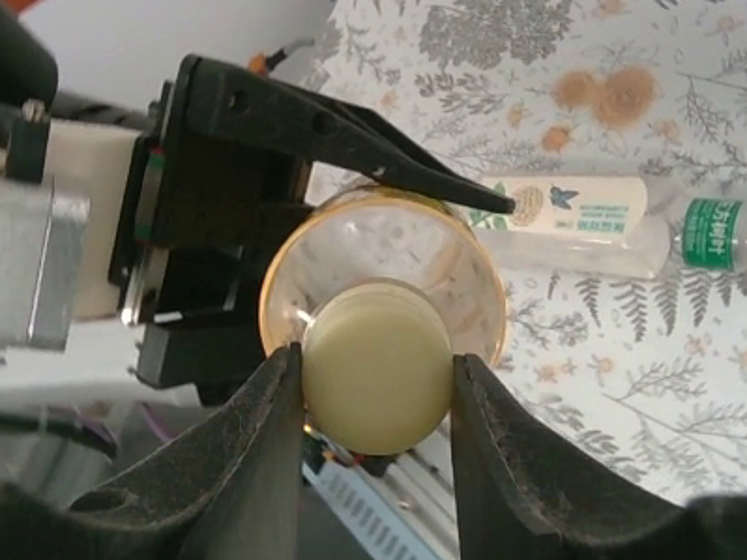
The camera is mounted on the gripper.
1. Measured from the green label, is the pale round plastic cap at pixel (375, 347) up or down in the camera frame?
Down
2. Keeping the camera still, which direction would the green label have to move to be centred left-to-right in the image? Answer left or right.
Left
3. Versus the pale round plastic cap at pixel (375, 347), is the green label further right or further left in the image?
Right
4. From the camera's point of view, does the green label need to move closer or farther to get to the pale round plastic cap at pixel (375, 347)?
Closer
5. Is the green label narrow enough for gripper fingers that max out at 1 cm?
No
